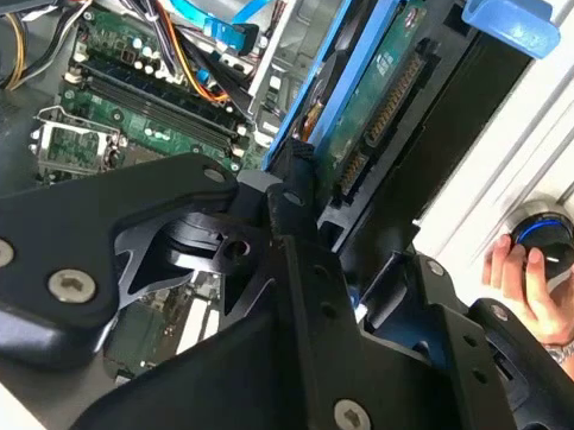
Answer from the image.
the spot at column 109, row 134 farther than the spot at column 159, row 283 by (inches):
12.7
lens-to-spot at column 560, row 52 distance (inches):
15.8
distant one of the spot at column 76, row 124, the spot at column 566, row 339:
spot at column 566, row 339
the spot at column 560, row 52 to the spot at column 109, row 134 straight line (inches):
16.0
